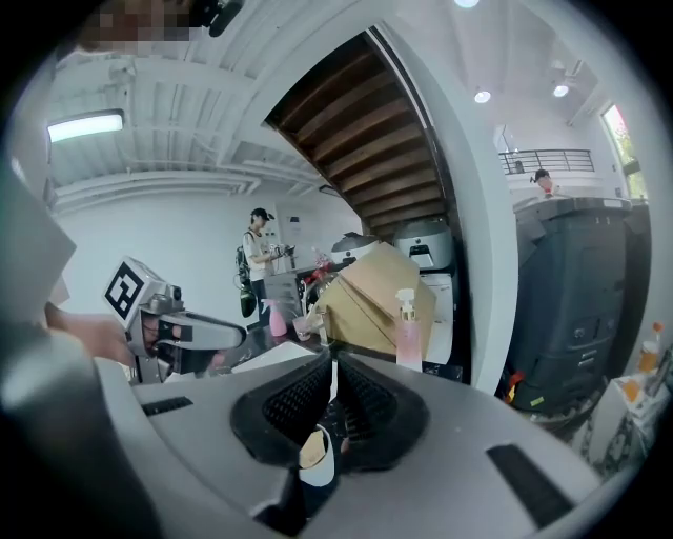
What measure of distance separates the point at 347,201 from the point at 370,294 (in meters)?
2.083

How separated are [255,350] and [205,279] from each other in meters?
1.941

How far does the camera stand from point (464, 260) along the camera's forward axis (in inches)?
65.30

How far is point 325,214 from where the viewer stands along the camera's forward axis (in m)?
3.600

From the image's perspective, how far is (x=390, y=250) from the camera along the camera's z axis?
0.855 metres

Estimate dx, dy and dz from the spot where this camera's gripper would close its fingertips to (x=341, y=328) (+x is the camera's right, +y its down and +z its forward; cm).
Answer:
(2.5, 18.5, 54.4)

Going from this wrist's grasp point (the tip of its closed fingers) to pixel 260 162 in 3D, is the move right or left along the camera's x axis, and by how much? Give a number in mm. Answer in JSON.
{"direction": "left", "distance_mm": 1042}

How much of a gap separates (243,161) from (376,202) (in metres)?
1.978

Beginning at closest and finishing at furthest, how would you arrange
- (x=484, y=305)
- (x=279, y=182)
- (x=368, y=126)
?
(x=484, y=305), (x=368, y=126), (x=279, y=182)

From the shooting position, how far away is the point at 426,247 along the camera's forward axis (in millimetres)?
1253

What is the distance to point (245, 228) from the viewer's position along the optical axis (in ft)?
7.755

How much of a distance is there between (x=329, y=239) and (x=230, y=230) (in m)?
2.096

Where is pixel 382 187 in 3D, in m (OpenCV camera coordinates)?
(0.612, -1.148, 1.964)

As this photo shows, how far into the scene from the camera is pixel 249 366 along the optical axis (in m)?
0.556

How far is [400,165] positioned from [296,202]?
7.228 ft

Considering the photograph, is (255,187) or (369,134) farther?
(255,187)

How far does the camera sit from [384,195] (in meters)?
2.002

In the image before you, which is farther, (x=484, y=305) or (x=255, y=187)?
(x=255, y=187)

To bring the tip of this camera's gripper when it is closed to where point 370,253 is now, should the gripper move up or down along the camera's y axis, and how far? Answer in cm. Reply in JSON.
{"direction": "up", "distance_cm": 14.0}

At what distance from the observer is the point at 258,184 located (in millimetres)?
2165

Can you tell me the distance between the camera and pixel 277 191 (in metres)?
2.762

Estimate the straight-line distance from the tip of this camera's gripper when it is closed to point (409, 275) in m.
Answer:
0.692

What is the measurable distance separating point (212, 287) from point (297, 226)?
1.895 m

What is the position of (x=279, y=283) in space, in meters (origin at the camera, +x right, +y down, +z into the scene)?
(-0.440, 0.084, 1.167)

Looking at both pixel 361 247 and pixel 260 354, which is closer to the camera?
pixel 260 354

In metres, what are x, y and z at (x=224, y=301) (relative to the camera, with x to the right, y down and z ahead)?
(-1.688, 0.434, 2.079)

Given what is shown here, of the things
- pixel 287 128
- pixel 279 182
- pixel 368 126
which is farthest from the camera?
pixel 279 182
